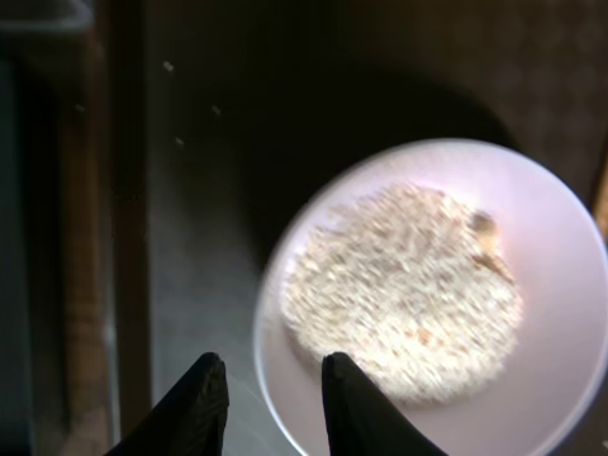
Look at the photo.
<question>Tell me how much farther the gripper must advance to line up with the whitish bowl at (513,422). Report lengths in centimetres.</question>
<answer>3.9</answer>
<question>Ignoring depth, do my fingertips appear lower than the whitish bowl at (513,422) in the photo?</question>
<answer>no</answer>
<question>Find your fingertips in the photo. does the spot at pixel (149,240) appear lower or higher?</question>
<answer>higher</answer>
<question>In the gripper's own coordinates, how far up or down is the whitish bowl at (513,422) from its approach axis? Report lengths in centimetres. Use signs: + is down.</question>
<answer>6.5</answer>
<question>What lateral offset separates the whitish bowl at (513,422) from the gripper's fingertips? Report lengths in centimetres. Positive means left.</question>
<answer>-9.6</answer>
